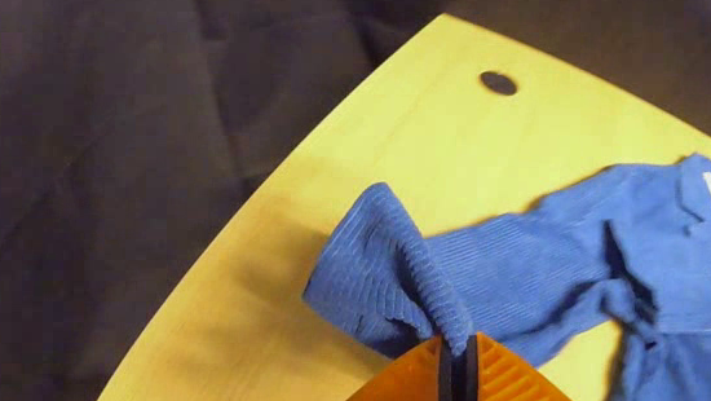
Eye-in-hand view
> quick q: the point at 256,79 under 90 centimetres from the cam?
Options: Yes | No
Yes
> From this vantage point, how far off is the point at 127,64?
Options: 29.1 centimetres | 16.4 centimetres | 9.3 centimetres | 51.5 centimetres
51.5 centimetres
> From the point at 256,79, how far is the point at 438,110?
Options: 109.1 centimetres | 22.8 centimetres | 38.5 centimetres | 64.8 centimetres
38.5 centimetres
